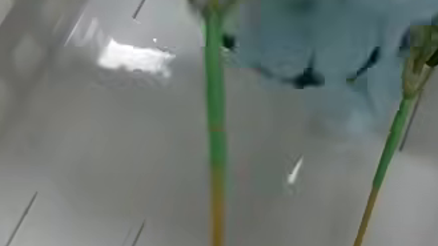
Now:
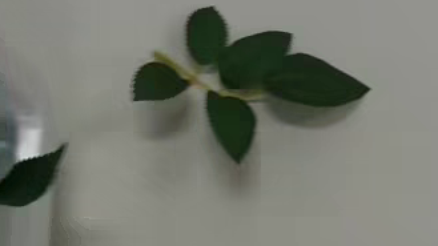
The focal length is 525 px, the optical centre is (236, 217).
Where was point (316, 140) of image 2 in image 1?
out of view
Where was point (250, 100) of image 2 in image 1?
out of view
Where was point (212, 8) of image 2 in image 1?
out of view
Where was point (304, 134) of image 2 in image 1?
out of view
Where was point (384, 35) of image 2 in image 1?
out of view
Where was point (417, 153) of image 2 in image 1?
out of view
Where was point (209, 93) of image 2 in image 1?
out of view
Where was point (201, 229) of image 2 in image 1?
out of view
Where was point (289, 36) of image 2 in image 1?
out of view
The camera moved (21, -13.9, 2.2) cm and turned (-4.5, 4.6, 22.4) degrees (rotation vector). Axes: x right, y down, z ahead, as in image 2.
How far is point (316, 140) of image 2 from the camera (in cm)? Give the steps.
Match in image 1: out of view, so can't triangulate
Depth ≈ 34.0 cm
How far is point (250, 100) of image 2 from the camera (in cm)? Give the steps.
Match in image 1: out of view, so can't triangulate
Depth ≈ 33.5 cm
